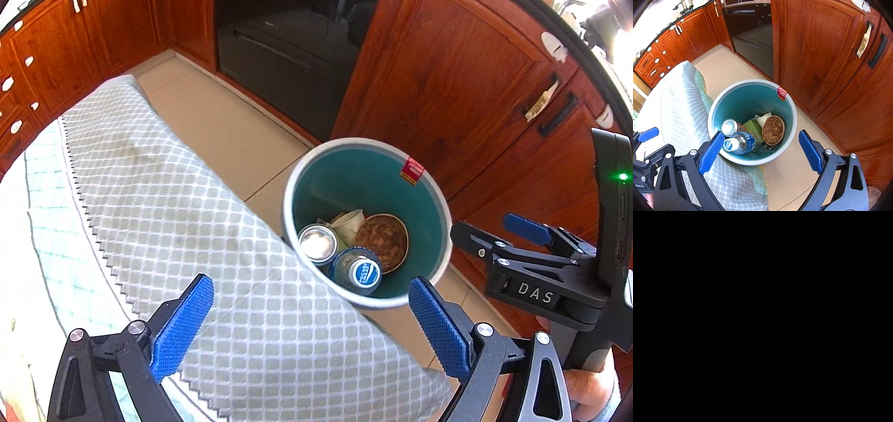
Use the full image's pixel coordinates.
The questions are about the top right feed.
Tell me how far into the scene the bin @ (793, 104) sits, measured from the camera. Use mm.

The bin @ (793, 104) sits about 237 millimetres away.

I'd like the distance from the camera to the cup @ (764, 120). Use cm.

Close to 37.2 centimetres.

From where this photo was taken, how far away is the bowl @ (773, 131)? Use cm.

The bowl @ (773, 131) sits about 35.7 centimetres away.

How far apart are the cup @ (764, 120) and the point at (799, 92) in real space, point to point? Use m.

Best guess: 0.256 metres.

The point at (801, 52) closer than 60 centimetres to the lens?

yes

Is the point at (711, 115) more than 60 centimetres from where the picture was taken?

no

